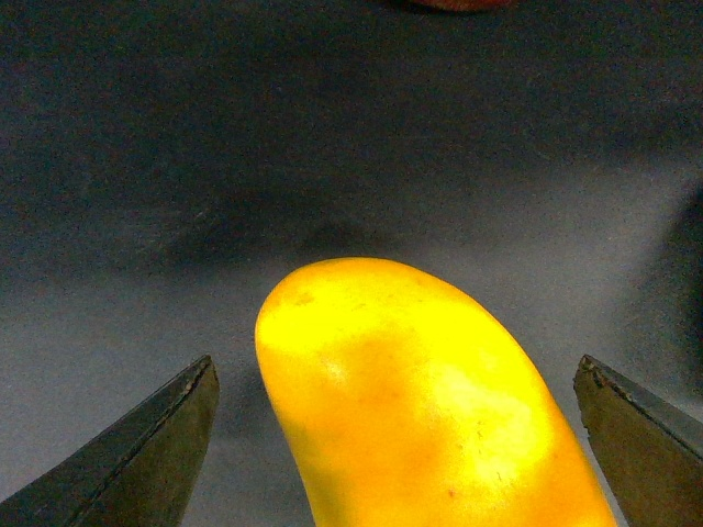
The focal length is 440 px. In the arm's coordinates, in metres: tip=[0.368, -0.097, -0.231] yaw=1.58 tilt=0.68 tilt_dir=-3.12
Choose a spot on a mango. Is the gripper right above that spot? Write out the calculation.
Mango: pixel (419, 417)
Where the gripper would land: (386, 366)
Offset right in the picture ≈ 0.004 m
Offset up in the picture ≈ -0.008 m
Picture right, in the arm's axes = (cos(yaw), sin(yaw)) = (cos(1.58), sin(1.58)) = (-0.009, 1.000)
Picture up, in the arm's axes = (-sin(yaw), cos(yaw)) = (-1.000, -0.009)
Move = offset right · picture right + offset up · picture up = 0.004 · (-0.009, 1.000) + (-0.008) · (-1.000, -0.009) = (0.008, 0.004) m
Goal = tip + move = (0.368, -0.097) + (0.008, 0.004) = (0.376, -0.093) m
Distance to move = √(0.008² + 0.004²) = 0.009 m
Lined up (within 0.02 m)? 0.009 < 0.02, so yes
